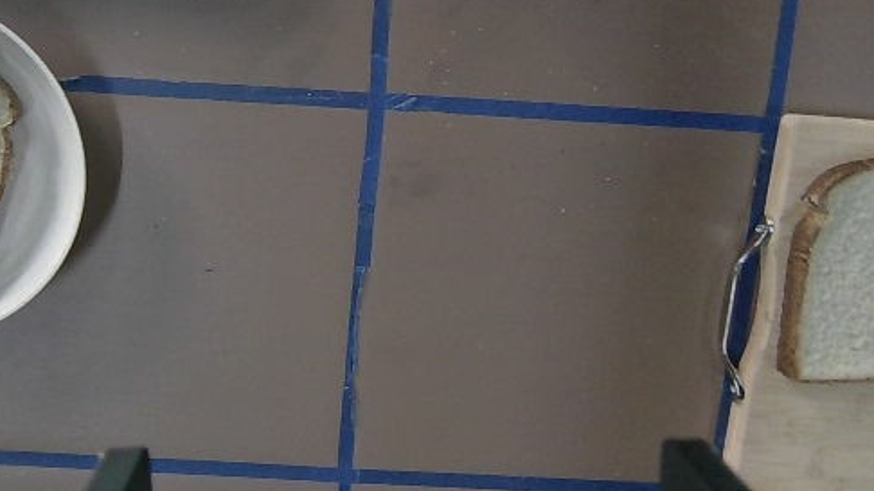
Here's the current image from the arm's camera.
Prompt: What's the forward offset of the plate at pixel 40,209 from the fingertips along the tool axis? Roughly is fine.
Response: Around 34cm to go.

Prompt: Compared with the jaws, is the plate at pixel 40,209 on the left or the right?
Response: Left for the plate at pixel 40,209.

